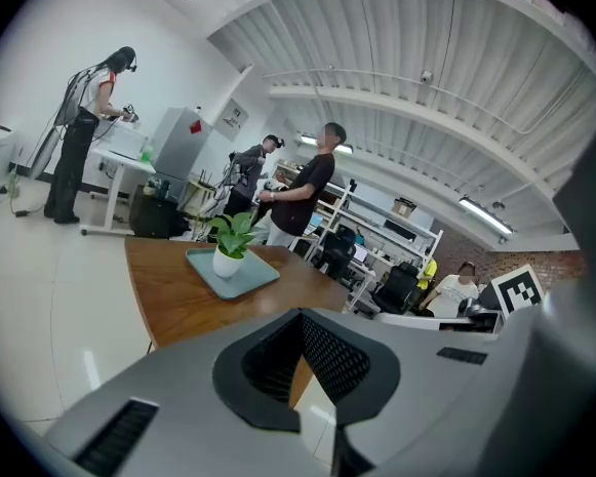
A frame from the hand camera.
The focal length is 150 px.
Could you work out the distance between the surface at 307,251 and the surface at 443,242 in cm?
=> 517
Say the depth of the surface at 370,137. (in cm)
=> 248
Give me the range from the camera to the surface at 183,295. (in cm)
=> 33
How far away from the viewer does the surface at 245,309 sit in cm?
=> 41
